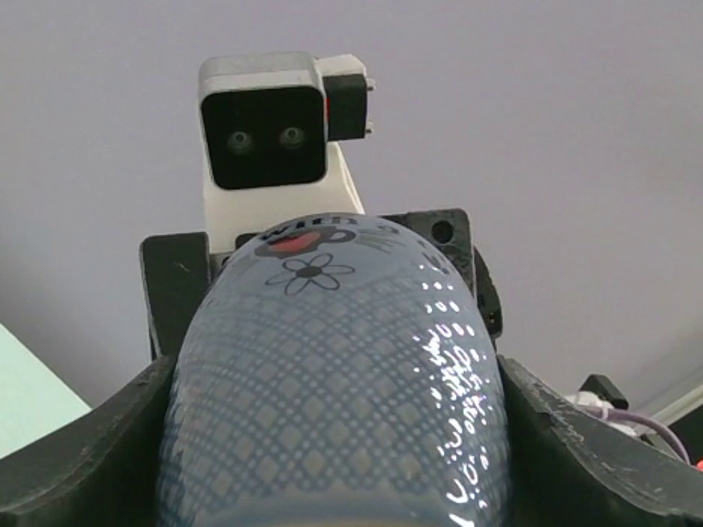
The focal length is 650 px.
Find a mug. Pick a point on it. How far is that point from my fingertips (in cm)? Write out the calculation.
Where the fingertips would meet: at (345, 374), depth: about 14.9 cm
Mug: at (334, 426), depth: about 9.0 cm
Ahead = object depth - fingertip depth = 9.0 - 14.9 = -5.9 cm
Right of the fingertips: about -0.1 cm
Down from the fingertips: about 0.0 cm
Total distance = sqrt(ahead^2 + right^2 + down^2) = sqrt((-5.9)^2 + (-0.1)^2 + 0.0^2) = 5.9 cm
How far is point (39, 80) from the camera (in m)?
0.614
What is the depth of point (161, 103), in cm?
64.2
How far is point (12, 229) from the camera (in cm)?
66.0
